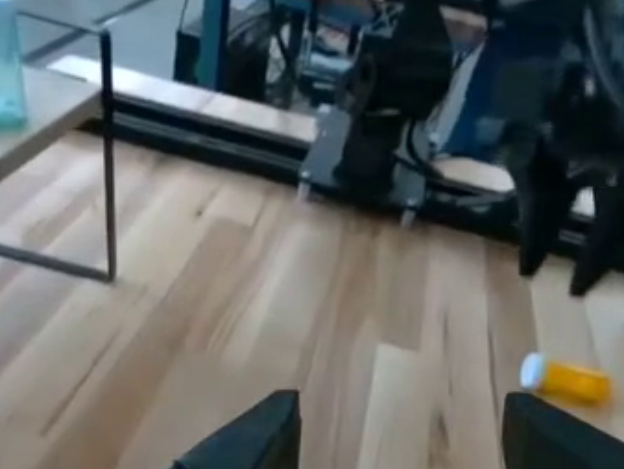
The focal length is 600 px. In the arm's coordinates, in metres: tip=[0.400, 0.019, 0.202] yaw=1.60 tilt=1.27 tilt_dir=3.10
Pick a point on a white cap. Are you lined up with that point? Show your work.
White cap: at (532, 370)
Spot straight below the gripper: below the picture
Offset right in the picture ≈ 0.158 m
Offset up in the picture ≈ 0.248 m
Picture right, in the arm's axes = (cos(yaw), sin(yaw)) = (cos(1.60), sin(1.60)) = (-0.029, 1.000)
Picture up, in the arm's axes = (-sin(yaw), cos(yaw)) = (-1.000, -0.029)
Move = offset right × picture right + offset up × picture up = 0.158 × (-0.029, 1.000) + 0.248 × (-1.000, -0.029) = (-0.253, 0.151) m
New position = tip + move = (0.400, 0.019) + (-0.253, 0.151) = (0.147, 0.170) m
Distance to move = √((-0.253)² + 0.151²) = 0.295 m
Lined up (within 0.02 m)? 0.295 ≥ 0.02, so no
